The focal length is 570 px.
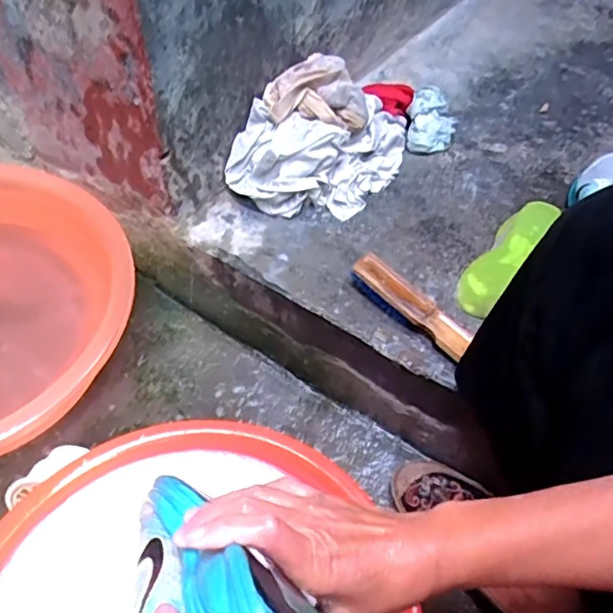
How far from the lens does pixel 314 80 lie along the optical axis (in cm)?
80.9

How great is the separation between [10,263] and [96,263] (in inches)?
4.79

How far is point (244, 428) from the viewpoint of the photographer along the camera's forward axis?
614 mm

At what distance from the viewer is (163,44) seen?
62.6 cm

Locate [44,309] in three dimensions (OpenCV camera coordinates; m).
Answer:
(-0.360, 0.004, 0.786)

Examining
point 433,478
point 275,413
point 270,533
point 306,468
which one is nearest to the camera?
point 270,533

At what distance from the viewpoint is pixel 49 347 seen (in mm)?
771

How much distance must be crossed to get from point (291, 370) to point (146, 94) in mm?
396

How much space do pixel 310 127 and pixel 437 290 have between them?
29.2 centimetres

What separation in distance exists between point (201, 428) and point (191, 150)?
0.365 metres

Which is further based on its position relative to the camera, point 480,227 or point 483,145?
point 483,145

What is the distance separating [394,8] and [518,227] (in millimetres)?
565

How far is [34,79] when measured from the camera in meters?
0.770

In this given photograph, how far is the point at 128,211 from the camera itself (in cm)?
83.3

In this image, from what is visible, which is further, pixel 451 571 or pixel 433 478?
pixel 433 478

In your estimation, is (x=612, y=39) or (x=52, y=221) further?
(x=612, y=39)

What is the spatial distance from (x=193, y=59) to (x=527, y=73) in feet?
2.498

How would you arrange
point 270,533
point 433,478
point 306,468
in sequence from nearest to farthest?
point 270,533
point 306,468
point 433,478

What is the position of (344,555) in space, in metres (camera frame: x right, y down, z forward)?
(0.022, 0.148, 0.338)

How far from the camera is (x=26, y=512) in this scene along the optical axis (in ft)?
1.837

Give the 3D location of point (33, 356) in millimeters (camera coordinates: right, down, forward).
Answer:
(-364, 67, 760)

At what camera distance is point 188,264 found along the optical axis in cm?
80.9

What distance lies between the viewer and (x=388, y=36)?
44.00 inches
